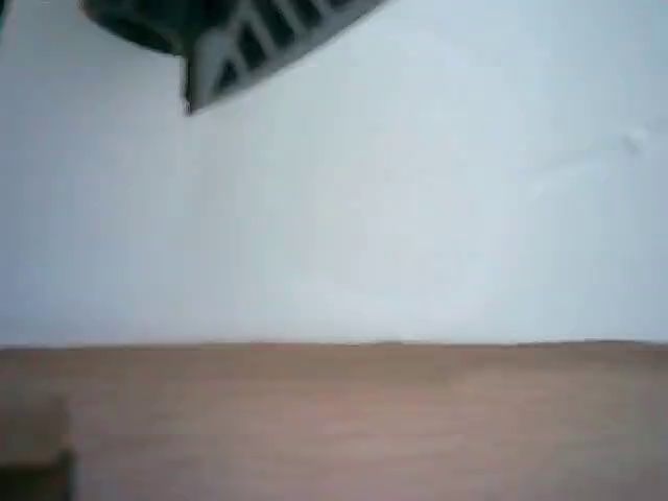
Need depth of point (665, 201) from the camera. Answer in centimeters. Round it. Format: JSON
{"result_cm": 15}
